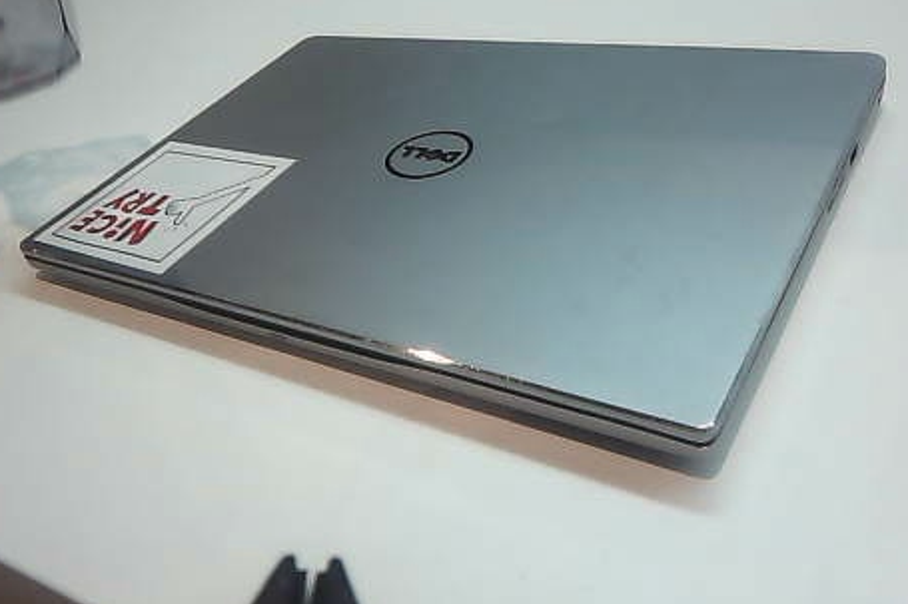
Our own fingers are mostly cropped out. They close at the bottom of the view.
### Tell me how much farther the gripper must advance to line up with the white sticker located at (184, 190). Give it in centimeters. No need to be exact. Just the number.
32

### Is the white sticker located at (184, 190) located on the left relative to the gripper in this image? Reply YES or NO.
YES.

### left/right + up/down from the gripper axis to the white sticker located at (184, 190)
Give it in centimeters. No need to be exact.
10 left, 12 down

